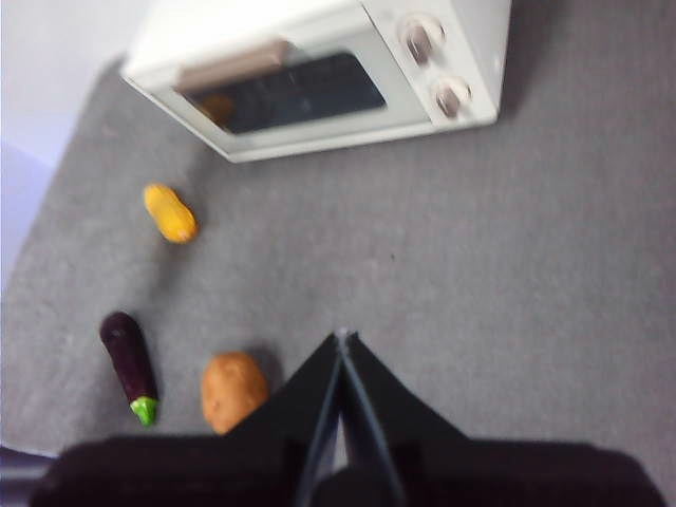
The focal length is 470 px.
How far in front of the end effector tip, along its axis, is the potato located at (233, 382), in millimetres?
274
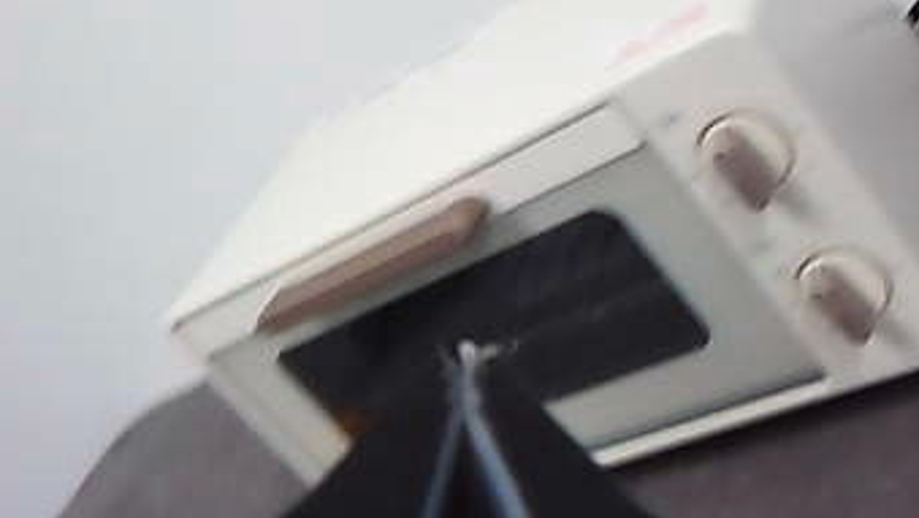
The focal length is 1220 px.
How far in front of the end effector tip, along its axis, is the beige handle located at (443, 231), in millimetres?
358
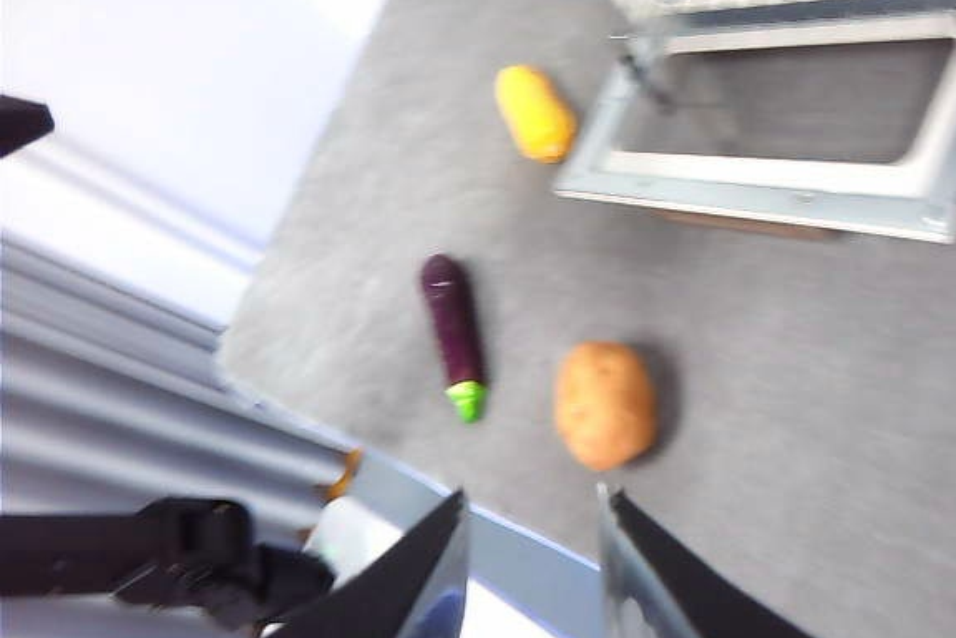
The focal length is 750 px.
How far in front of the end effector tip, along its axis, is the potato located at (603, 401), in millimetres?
317
